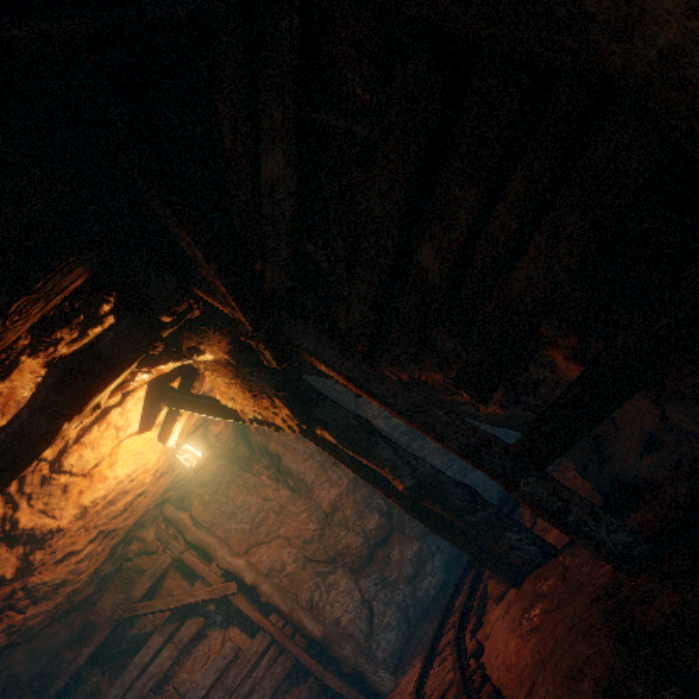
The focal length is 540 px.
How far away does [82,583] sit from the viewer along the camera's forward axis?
23.8 ft

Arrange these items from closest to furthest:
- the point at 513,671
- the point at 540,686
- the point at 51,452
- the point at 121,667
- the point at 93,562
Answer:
the point at 540,686, the point at 513,671, the point at 51,452, the point at 93,562, the point at 121,667

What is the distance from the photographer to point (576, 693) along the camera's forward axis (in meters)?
2.79

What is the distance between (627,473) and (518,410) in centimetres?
91

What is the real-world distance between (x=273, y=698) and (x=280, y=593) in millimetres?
1561

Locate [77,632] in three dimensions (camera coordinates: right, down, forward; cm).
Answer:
(-451, 468, 810)

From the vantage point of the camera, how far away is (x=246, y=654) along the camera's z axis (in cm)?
783

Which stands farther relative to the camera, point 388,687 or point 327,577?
point 327,577

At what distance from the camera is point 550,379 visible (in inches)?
165

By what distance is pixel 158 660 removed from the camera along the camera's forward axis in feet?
24.9

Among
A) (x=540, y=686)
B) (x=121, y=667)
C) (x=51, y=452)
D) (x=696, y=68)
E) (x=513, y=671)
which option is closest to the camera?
(x=696, y=68)

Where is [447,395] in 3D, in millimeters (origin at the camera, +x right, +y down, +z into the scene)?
(798, 396, 4600)

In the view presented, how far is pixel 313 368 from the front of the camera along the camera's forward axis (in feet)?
16.5

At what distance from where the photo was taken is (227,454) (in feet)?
29.7

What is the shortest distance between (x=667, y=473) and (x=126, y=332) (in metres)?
4.14

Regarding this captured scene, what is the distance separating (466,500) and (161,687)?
20.2ft

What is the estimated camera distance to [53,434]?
361cm

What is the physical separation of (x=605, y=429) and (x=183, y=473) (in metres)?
6.59

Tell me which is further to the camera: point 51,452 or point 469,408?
point 51,452

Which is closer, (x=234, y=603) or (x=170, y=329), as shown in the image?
(x=170, y=329)

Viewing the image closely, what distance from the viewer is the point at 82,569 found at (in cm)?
699

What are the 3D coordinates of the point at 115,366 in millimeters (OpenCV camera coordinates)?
(-1786, 130, 3975)

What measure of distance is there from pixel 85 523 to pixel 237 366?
3438 mm
